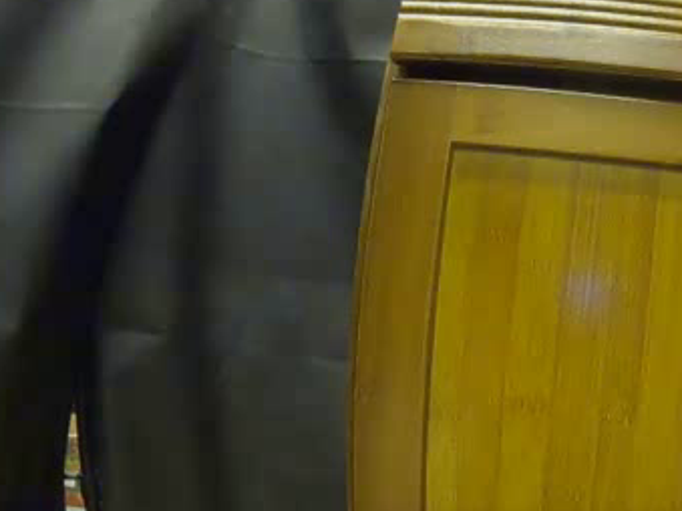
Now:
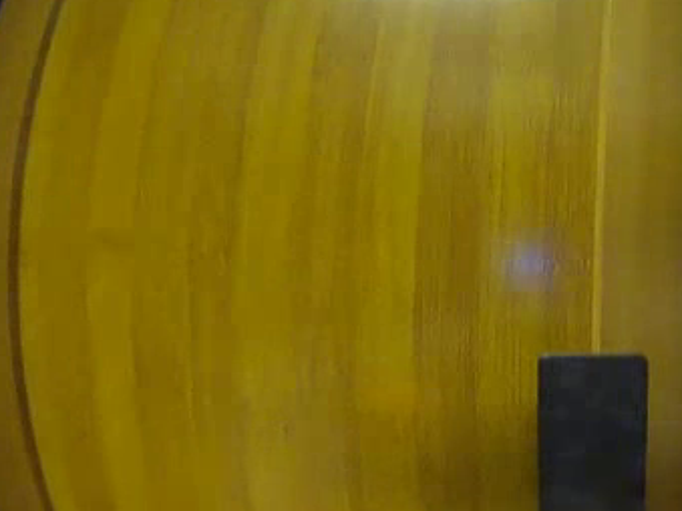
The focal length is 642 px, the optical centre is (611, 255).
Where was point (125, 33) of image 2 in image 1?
[526, 238]
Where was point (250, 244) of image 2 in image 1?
[647, 414]
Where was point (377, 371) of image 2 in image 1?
out of view
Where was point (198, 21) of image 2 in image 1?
[597, 238]
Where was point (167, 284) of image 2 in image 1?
[576, 440]
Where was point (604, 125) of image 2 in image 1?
out of view
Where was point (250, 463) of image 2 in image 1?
out of view
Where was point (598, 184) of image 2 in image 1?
out of view
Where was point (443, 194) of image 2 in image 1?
out of view
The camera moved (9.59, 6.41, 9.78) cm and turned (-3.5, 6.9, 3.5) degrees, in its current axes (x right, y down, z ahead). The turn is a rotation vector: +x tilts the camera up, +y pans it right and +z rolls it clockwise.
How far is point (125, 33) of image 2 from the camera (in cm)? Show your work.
In image 1: (526, 238)
Lens distortion: too large to triangulate
Estimated depth ~ 15.8 cm
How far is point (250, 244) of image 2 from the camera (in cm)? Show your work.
In image 1: (647, 414)
Lens distortion: too large to triangulate
Estimated depth ~ 17.3 cm
